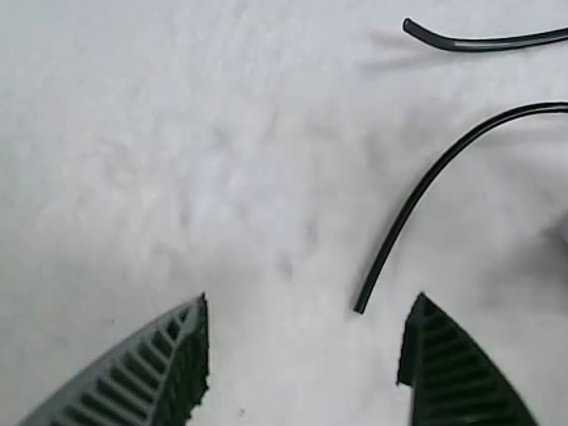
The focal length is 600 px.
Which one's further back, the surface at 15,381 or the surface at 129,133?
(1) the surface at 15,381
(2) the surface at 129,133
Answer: 2
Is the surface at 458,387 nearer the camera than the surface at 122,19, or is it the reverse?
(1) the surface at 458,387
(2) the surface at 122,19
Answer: 1
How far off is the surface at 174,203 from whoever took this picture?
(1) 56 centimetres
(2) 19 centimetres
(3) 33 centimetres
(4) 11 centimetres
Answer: 2
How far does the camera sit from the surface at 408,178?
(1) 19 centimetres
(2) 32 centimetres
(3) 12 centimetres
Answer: 1
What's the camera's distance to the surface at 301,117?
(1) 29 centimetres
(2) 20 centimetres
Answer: 2
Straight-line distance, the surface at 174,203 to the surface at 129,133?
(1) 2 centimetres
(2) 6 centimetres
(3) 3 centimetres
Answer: 3
